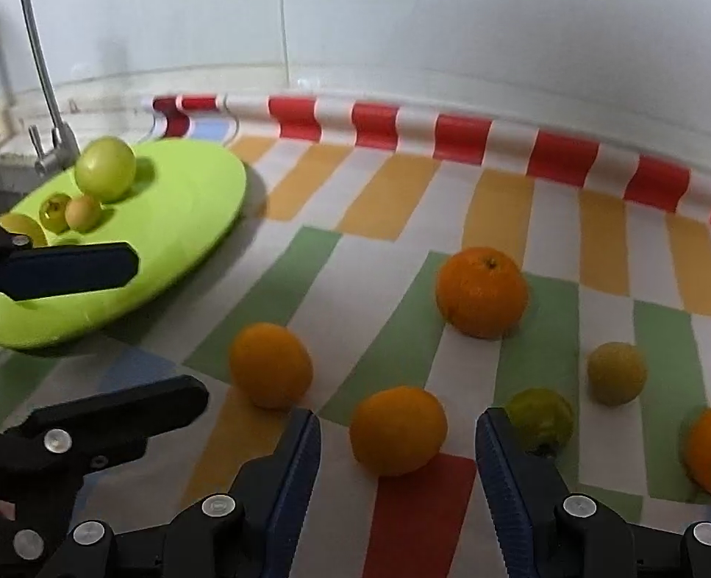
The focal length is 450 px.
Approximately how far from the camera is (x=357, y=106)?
321 millimetres

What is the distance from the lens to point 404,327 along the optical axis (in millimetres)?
211

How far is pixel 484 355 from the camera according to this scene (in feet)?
0.641

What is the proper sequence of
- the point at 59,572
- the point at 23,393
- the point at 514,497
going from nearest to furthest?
the point at 59,572
the point at 514,497
the point at 23,393

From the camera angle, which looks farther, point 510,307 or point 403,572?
point 510,307

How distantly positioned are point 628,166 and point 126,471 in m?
0.343

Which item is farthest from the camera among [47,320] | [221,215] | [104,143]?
[104,143]

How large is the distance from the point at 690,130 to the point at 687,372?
0.192m

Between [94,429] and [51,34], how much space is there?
55.6 cm

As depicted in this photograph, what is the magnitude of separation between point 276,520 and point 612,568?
6.0 centimetres

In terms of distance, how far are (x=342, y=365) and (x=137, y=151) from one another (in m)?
0.275

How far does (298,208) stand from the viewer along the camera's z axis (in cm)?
28.7

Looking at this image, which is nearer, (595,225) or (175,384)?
(175,384)

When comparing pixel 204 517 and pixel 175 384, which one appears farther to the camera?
pixel 175 384

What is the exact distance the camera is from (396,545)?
0.138 metres

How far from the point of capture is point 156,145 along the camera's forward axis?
1.126 ft

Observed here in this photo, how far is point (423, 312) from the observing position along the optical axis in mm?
217

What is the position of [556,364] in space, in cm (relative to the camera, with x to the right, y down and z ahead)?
(9.0, 3.4, 18.8)

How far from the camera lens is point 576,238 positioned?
25.4 cm

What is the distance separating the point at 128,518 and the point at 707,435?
22.6 cm

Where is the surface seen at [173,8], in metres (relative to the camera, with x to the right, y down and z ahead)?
(-0.175, -0.258, 0.338)

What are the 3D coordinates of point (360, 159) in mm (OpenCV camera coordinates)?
(3, -98, 333)

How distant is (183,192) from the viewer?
0.301m
